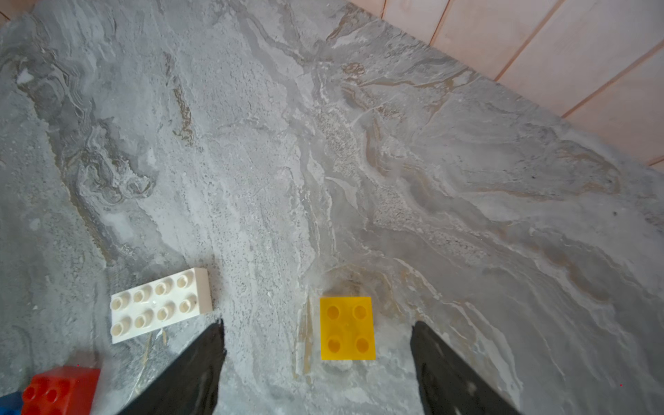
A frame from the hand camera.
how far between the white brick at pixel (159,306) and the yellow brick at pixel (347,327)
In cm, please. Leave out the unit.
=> 13.7
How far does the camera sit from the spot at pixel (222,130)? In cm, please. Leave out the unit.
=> 23.3
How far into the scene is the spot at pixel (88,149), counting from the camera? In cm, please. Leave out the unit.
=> 23.6
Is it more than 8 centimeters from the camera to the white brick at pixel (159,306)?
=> Yes.
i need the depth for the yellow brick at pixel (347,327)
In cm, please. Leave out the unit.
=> 13.5
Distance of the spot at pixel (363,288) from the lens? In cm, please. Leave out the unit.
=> 18.2
